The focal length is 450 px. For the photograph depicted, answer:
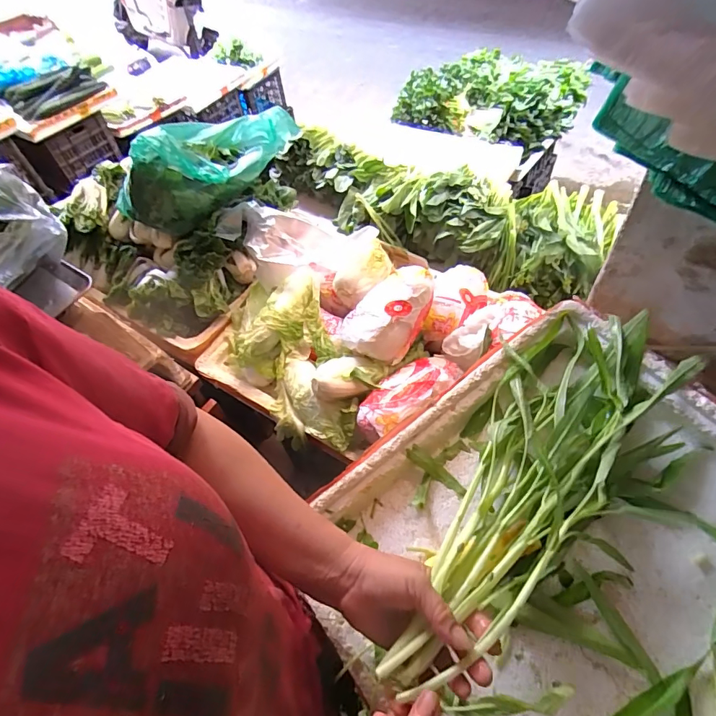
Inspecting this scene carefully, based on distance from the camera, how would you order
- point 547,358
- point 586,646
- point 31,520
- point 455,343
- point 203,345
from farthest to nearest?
point 203,345 → point 455,343 → point 547,358 → point 586,646 → point 31,520

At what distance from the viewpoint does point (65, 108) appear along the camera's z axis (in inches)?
69.68

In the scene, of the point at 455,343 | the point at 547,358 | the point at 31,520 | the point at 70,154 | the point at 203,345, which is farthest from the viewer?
the point at 70,154

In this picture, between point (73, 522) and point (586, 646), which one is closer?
point (73, 522)

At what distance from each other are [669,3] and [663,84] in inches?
1.66

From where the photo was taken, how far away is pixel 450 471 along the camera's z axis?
0.506m

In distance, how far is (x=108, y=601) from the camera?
0.578 ft

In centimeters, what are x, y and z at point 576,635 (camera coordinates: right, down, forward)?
(19.8, 25.2, 41.0)

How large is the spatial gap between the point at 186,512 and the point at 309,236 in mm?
716

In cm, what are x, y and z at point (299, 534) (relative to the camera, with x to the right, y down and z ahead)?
(-5.0, 14.9, 38.2)

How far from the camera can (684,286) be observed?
1.705ft

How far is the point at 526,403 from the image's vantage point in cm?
48.4

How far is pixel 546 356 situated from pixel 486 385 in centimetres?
9.0

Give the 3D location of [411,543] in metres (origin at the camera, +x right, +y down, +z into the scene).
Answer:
(0.057, 0.196, 0.477)

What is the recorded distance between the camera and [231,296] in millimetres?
948

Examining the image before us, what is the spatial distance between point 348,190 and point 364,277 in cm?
57.5

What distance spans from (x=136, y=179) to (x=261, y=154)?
22.8 cm

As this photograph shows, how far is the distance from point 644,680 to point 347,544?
28.1cm

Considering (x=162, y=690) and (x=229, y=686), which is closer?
(x=162, y=690)

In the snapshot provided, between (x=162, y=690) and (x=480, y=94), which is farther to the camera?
(x=480, y=94)

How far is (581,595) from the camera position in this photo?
1.380 feet

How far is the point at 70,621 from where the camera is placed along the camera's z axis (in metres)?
0.167

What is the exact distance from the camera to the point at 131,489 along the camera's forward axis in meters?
0.204
